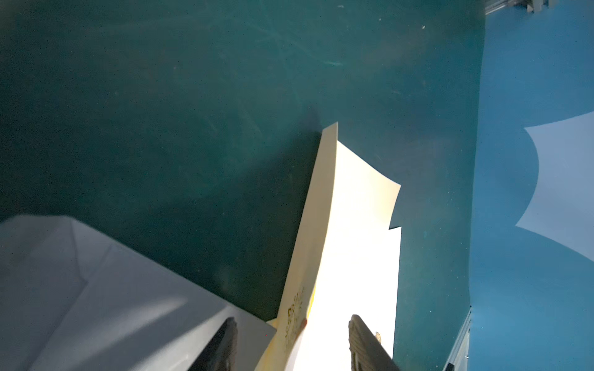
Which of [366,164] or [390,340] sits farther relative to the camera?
[390,340]

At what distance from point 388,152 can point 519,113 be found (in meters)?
0.466

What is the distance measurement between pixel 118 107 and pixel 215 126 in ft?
0.116

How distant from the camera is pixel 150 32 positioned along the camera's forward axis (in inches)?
3.18

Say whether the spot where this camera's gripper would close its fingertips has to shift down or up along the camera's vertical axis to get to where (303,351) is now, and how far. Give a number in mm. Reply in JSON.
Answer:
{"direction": "down", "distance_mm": 54}

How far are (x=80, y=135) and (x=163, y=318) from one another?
7.5 centimetres

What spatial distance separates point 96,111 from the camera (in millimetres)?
73

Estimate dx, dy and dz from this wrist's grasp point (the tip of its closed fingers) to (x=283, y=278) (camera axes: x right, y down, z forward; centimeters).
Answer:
(-0.6, -0.2, 4.0)

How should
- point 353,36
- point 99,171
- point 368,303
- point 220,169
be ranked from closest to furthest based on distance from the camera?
1. point 99,171
2. point 220,169
3. point 353,36
4. point 368,303

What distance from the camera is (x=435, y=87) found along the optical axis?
278mm

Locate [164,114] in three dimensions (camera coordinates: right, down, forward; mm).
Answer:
(-53, -33, 86)

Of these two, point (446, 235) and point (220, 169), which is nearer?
point (220, 169)

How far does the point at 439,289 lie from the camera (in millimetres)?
376

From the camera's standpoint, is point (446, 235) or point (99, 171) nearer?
point (99, 171)

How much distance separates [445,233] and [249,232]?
0.390 meters

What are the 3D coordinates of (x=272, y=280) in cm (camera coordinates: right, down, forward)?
(-1.3, 4.7, 12.9)

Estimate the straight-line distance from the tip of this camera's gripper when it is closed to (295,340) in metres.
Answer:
0.015

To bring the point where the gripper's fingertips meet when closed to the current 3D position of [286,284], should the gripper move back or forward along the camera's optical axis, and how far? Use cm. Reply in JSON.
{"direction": "forward", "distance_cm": 4.0}

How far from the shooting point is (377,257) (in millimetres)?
209

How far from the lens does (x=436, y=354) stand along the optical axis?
405mm

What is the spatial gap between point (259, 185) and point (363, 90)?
0.410 ft

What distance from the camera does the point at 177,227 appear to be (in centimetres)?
9.3

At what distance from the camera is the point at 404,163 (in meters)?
0.235

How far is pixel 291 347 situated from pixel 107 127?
118 mm

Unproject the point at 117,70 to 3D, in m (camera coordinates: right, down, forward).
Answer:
(-0.064, -0.044, 0.076)

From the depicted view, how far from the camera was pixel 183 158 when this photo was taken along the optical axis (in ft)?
0.301

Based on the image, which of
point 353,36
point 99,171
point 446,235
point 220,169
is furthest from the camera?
point 446,235
